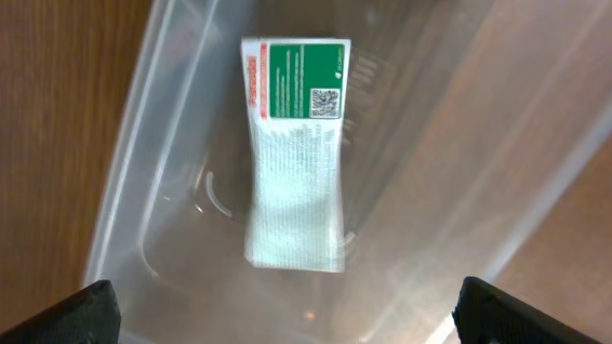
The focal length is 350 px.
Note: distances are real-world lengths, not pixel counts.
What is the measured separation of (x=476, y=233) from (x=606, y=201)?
76 millimetres

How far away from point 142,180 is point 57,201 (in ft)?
0.21

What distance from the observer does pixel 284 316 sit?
0.25 meters

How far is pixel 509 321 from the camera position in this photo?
0.246ft

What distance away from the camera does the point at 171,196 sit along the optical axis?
0.22m

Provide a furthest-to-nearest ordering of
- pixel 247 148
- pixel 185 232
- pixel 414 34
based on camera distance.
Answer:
pixel 185 232 > pixel 247 148 > pixel 414 34

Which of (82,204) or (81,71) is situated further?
(82,204)

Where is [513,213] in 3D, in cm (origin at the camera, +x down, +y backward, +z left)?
(2.6, -22.2, -12.8)

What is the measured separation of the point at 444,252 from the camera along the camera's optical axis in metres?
0.23

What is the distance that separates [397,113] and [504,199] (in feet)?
0.29

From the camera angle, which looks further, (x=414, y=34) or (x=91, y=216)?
(x=91, y=216)

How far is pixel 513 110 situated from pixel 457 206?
0.206 feet

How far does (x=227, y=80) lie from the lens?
199 millimetres

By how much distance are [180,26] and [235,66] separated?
3.7cm

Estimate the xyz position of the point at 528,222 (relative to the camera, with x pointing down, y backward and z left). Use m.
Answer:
(0.031, -0.223, -0.138)

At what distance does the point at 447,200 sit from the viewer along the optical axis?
220 millimetres

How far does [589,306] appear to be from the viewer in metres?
0.24

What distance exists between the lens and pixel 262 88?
16.3cm

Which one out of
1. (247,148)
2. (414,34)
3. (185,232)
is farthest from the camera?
(185,232)

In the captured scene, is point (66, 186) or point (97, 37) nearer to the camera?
point (97, 37)

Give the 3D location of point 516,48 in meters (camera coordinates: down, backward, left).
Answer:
(-0.066, -0.190, -0.111)

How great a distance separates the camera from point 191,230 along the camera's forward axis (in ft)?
0.76

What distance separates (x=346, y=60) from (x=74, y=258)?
0.757ft
